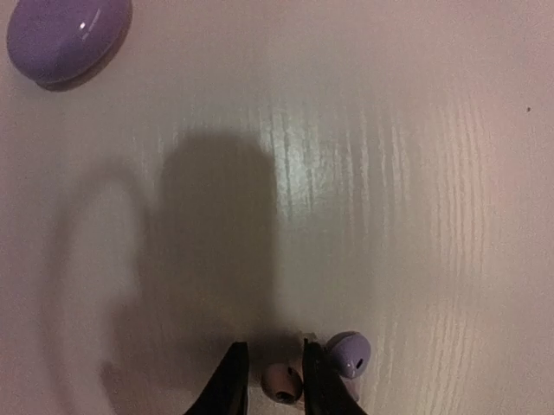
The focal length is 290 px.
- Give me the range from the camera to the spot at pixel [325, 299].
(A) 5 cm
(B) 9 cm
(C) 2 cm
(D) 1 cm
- B
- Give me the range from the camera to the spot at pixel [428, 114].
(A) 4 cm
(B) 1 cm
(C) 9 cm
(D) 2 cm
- C
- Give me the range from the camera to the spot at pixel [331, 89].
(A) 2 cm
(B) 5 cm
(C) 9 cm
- C
